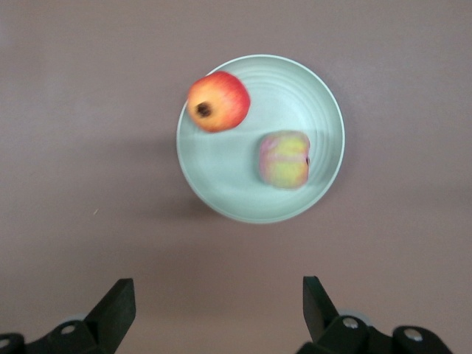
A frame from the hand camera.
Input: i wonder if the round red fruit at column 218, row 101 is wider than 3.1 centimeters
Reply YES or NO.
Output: YES
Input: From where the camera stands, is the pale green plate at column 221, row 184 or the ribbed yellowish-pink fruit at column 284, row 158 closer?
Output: the ribbed yellowish-pink fruit
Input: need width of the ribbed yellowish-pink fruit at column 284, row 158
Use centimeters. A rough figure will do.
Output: around 6 centimeters
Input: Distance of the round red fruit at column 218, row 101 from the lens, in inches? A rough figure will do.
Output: around 12 inches
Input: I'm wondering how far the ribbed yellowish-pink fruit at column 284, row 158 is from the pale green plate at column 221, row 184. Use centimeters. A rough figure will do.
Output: around 12 centimeters
